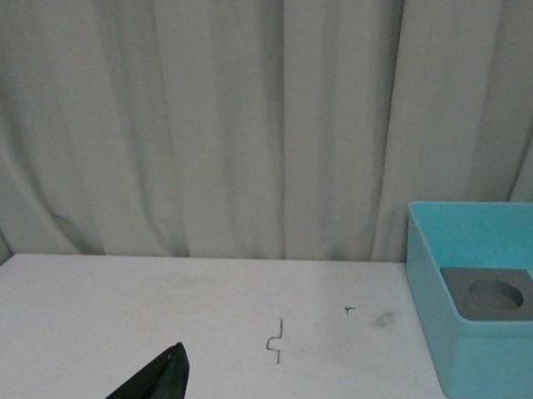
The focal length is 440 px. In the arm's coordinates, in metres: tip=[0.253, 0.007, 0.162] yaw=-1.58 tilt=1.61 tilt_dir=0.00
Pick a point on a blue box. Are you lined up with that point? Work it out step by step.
Blue box: pixel (488, 361)
Spot straight below the gripper: below the picture
Gap right in the picture ≈ 0.144 m
Gap up in the picture ≈ 0.217 m
Picture right, in the arm's axes = (cos(yaw), sin(yaw)) = (cos(-1.58), sin(-1.58)) = (-0.009, -1.000)
Picture up, in the arm's axes = (-sin(yaw), cos(yaw)) = (1.000, -0.009)
Move = gap right × picture right + gap up × picture up = 0.144 × (-0.009, -1.000) + 0.217 × (1.000, -0.009) = (0.216, -0.146) m
Goal = tip + move = (0.253, 0.007) + (0.216, -0.146) = (0.469, -0.139) m
Distance to move = √(0.216² + (-0.146)²) = 0.261 m
Lined up (within 0.02 m)? 0.261 ≥ 0.02, so no
